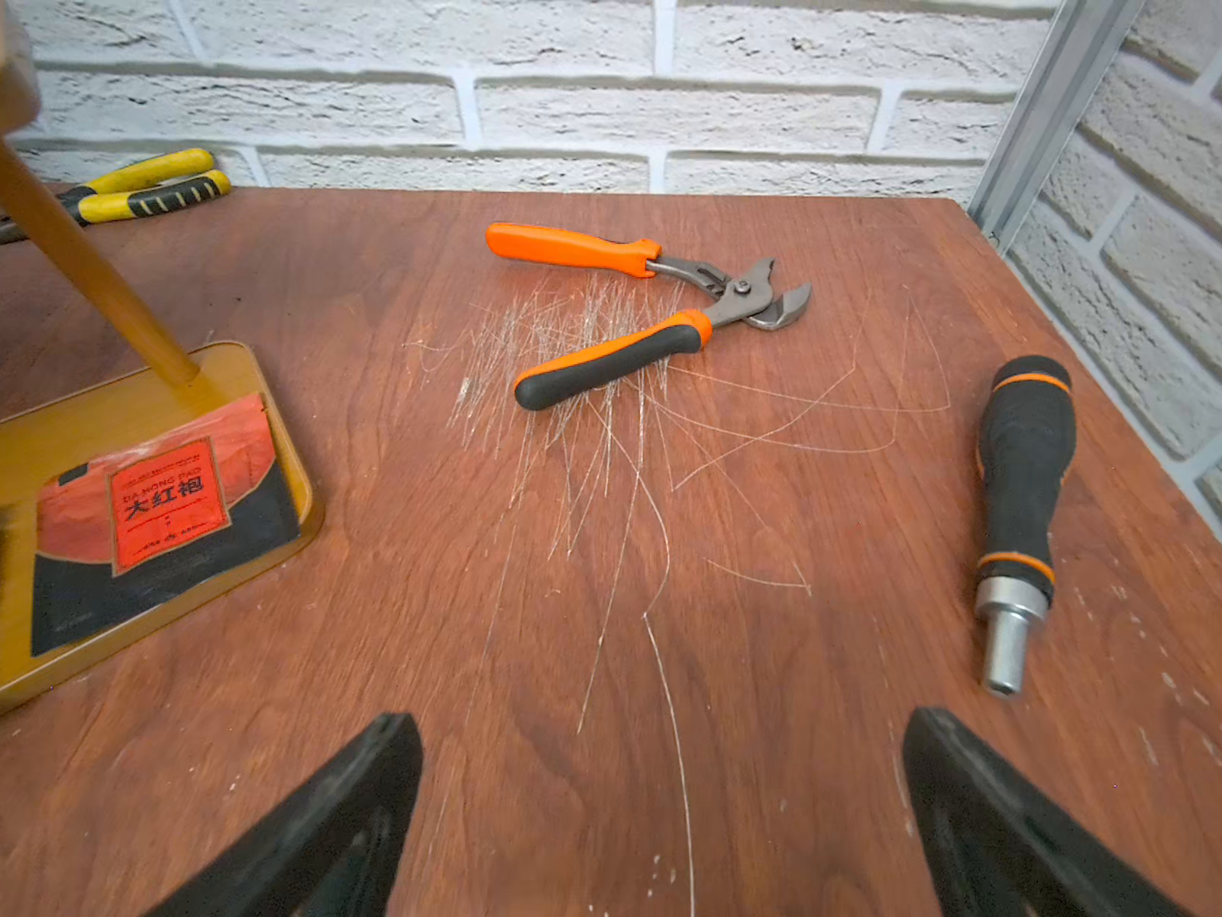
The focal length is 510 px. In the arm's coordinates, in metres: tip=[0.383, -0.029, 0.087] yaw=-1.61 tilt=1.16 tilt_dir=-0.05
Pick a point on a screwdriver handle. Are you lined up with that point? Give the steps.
Screwdriver handle: pixel (1019, 493)
Going straight down, the gripper lands at: (655, 812)
Error right in the image ≈ 0.142 m
Error up in the image ≈ 0.100 m
Image right, in the arm's axes = (cos(yaw), sin(yaw)) = (cos(-1.61), sin(-1.61)) = (-0.039, -0.999)
Image up, in the arm's axes = (-sin(yaw), cos(yaw)) = (0.999, -0.039)
Move = error right × image right + error up × image up = 0.142 × (-0.039, -0.999) + 0.100 × (0.999, -0.039) = (0.094, -0.146) m
Goal = tip + move = (0.383, -0.029) + (0.094, -0.146) = (0.477, -0.175) m
Length of the move = √(0.094² + (-0.146)²) = 0.174 m
Lined up (within 0.02 m)? 0.174 ≥ 0.02, so no
